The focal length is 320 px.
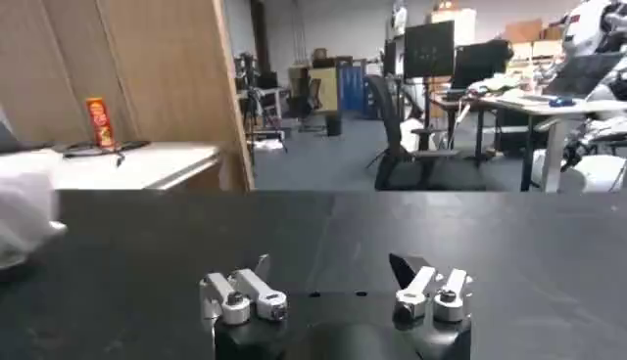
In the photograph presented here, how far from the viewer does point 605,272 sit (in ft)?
1.103

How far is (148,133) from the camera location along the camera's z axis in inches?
61.42

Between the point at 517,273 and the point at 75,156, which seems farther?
the point at 75,156

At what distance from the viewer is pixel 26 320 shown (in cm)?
34.6

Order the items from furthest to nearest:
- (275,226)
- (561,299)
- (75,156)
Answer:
(75,156)
(275,226)
(561,299)

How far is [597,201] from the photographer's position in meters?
0.496

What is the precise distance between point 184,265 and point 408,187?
1.286 meters

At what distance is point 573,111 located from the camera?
127.3 cm

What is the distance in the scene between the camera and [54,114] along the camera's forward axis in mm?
1821

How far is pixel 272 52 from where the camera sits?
6877mm

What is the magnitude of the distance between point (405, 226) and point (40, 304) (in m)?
0.470

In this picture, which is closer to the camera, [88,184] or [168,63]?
[88,184]

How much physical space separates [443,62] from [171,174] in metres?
1.869

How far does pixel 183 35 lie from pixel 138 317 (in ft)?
4.597

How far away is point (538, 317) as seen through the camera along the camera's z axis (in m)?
0.287

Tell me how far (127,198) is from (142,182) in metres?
0.167

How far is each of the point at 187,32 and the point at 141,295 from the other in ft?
4.464

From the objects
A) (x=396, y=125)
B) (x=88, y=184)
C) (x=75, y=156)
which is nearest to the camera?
(x=88, y=184)

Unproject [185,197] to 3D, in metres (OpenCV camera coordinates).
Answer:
(-0.279, 0.027, 0.682)

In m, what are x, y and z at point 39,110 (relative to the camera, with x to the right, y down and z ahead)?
(-1.605, -0.431, 1.830)

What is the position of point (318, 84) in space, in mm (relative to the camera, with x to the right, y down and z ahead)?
(62, -2181, 6981)

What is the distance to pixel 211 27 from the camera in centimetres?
139.8

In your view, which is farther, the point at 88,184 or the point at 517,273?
the point at 88,184
